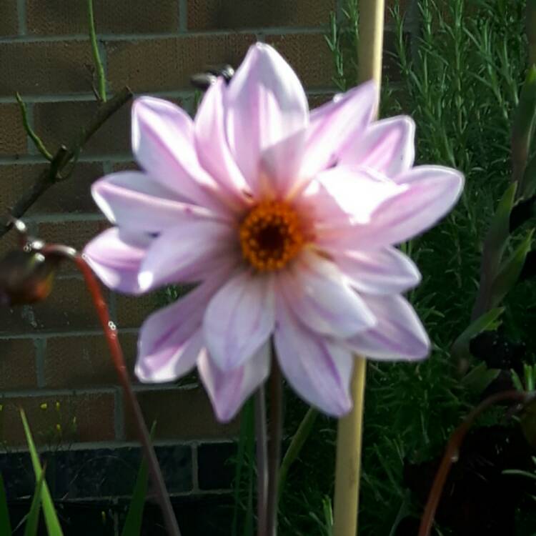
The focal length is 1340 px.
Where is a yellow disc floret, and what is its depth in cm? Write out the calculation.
Position in the image: (271, 235)
Endpoints: (260, 270), (281, 201)
Apparent size = √((281 − 260)² + (270 − 201)²) = 72 px
True size ≈ 2.3 cm
Depth = focal length × true size ÷ apparent size = 1340 × 2.3 ÷ 72 = 42.8 cm
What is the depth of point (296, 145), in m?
0.426
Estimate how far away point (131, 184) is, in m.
0.426
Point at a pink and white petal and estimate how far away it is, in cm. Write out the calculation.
Position in the image: (263, 108)
Endpoints: (253, 193), (273, 48)
Apparent size = √((273 − 253)² + (193 − 48)²) = 146 px
True size ≈ 4.6 cm
Depth = focal length × true size ÷ apparent size = 1340 × 4.6 ÷ 146 = 42.2 cm
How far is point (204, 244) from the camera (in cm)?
42.8
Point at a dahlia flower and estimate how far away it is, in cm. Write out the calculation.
Position in the image: (271, 235)
Endpoints: (99, 235), (437, 221)
Apparent size = √((437 − 99)² + (235 − 221)²) = 338 px
True size ≈ 10.7 cm
Depth = focal length × true size ÷ apparent size = 1340 × 10.7 ÷ 338 = 42.4 cm
